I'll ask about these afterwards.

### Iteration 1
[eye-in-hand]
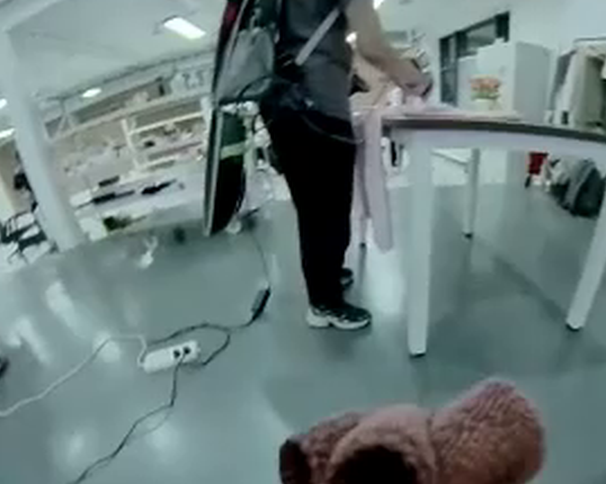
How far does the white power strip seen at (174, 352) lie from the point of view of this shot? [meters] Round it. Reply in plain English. The camera is 1.4 metres from the white power strip seen at (174, 352).

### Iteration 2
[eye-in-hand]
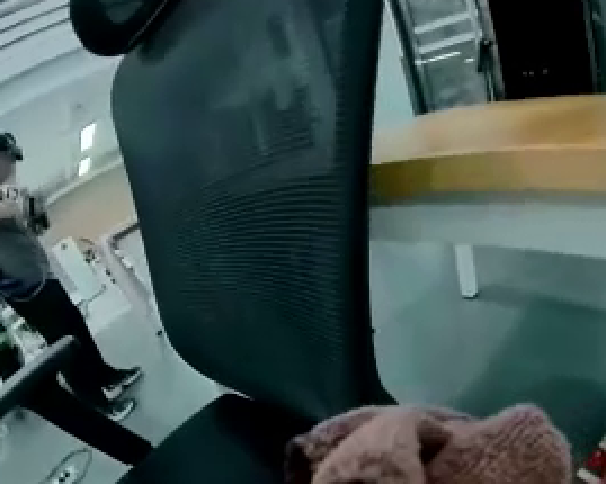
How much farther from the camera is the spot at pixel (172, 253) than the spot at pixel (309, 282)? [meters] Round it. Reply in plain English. It's 0.2 metres farther away.
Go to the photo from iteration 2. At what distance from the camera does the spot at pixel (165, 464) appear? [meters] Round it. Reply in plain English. Its depth is about 0.5 metres.
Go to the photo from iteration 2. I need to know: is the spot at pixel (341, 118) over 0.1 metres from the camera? Yes
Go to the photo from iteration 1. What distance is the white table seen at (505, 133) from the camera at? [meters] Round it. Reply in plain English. That's 0.8 metres.
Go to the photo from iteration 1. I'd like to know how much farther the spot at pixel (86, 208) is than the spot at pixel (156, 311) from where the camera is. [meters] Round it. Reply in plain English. 2.0 metres, approximately.
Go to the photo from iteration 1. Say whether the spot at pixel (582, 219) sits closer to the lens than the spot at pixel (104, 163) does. Yes
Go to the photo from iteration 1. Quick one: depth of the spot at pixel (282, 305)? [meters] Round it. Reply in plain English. Its depth is about 1.6 metres.
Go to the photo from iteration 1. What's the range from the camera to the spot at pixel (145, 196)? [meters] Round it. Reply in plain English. That's 3.5 metres.
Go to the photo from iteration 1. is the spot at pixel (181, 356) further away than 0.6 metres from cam Yes
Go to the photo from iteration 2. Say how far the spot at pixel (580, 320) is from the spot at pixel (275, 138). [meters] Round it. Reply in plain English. Close to 1.2 metres.
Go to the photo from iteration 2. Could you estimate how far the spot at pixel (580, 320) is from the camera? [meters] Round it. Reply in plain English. About 0.9 metres from the camera.
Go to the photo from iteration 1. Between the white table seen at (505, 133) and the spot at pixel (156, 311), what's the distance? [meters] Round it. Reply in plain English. Around 1.7 metres.
